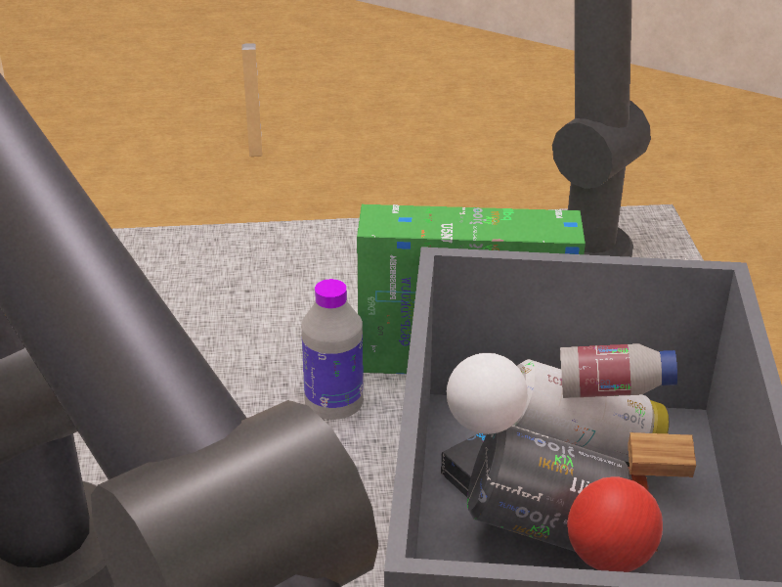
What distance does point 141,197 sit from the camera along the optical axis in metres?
3.084

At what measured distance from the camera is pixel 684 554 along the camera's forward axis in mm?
1039

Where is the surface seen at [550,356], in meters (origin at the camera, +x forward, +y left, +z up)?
(1.174, -0.156, -0.061)

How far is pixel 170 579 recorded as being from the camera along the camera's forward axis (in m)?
0.566

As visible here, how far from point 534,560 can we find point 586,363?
0.572 feet

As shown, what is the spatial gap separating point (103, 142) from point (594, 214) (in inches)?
88.86

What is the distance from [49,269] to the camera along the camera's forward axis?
67.9 cm

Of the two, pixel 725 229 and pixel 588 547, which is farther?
pixel 725 229

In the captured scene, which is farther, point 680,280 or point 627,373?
point 680,280

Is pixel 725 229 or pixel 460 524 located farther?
pixel 725 229

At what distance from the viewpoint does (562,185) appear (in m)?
3.144

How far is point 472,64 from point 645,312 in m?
2.728

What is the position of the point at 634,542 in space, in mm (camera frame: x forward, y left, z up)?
(908, -184, -187)

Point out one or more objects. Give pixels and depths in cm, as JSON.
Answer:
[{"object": "jar", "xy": [535, 482], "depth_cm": 97.6}, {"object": "bottle", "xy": [332, 353], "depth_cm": 113.9}]

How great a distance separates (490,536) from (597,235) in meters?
0.435

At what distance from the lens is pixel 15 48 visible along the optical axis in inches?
151.35

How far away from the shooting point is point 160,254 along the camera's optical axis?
1.427 meters

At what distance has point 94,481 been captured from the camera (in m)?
1.113
